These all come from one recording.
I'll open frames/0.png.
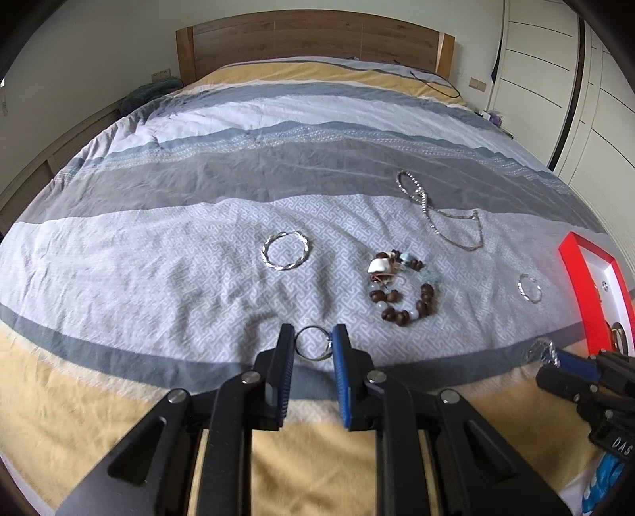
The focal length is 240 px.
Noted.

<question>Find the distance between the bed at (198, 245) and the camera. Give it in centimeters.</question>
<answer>Around 20.3 centimeters.</answer>
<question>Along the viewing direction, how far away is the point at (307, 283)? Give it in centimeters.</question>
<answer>About 18.1 centimeters from the camera.</answer>
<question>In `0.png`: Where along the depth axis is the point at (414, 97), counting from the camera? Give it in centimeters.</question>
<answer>Somewhere near 80.6 centimeters.</answer>
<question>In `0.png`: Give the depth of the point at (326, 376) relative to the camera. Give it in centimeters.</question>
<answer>It's 13.9 centimeters away.</answer>
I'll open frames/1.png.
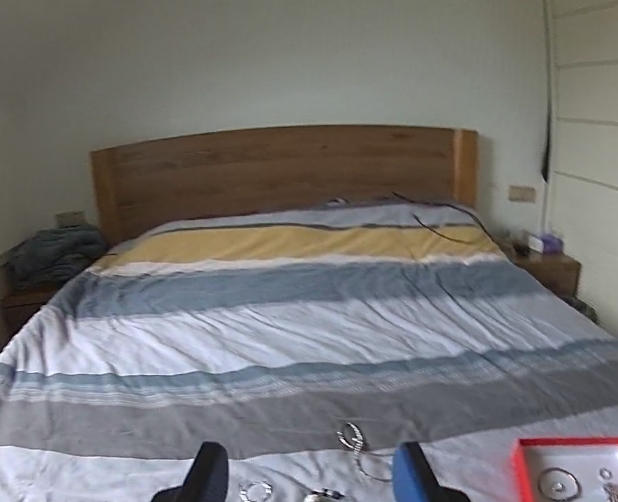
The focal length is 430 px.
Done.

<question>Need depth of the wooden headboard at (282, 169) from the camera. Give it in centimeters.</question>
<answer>About 196.7 centimeters.</answer>
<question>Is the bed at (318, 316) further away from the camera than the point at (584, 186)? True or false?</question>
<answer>False.</answer>
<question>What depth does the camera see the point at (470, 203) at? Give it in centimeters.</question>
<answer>Its depth is about 204.2 centimeters.</answer>
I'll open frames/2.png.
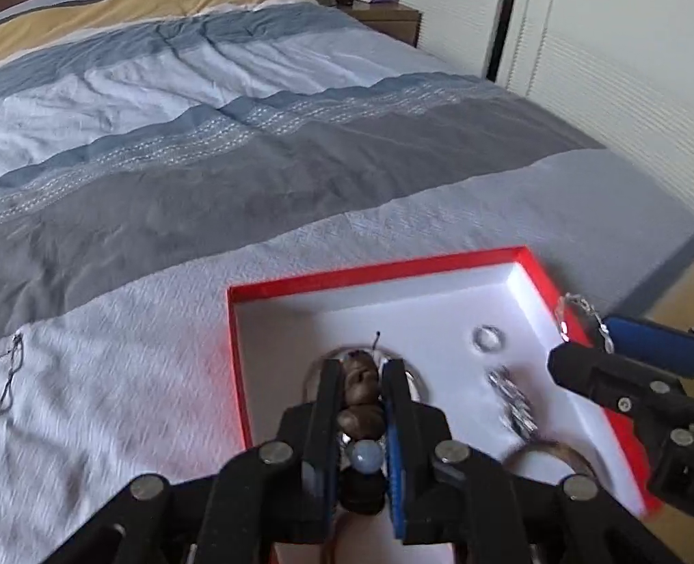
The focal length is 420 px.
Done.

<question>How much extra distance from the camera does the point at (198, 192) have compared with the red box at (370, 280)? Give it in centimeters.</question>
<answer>8.3 centimeters.</answer>
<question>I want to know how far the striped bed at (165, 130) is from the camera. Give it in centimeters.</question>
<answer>42.6 centimeters.</answer>
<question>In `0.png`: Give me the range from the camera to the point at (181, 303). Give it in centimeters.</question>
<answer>16.4 centimeters or so.</answer>
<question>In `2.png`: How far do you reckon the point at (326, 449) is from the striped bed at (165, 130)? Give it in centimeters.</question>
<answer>Straight line: 44.8 centimeters.</answer>
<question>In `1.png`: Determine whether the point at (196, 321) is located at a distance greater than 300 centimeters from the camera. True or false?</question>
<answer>False.</answer>
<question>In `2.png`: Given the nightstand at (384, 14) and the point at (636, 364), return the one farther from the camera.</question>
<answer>the nightstand at (384, 14)</answer>
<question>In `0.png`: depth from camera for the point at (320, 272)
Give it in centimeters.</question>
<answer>It's about 18.8 centimeters away.</answer>
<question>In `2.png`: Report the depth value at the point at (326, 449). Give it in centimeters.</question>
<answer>It's 8.4 centimeters away.</answer>
